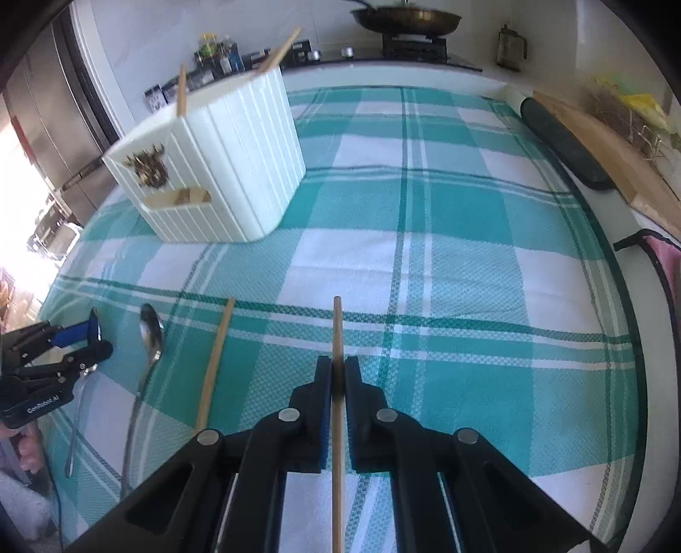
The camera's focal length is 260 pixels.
- pixel (121, 272) camera distance: 23.6 centimetres
- closer one (pixel (279, 219), pixel (476, 104)): pixel (279, 219)
- point-to-point distance pixel (386, 145)–pixel (476, 104): 28.1 centimetres
- farther from camera (pixel (240, 250) vs pixel (386, 145)): pixel (386, 145)
- pixel (372, 337) z distance from camera: 15.9 centimetres
- pixel (516, 127) z-depth: 29.3 centimetres
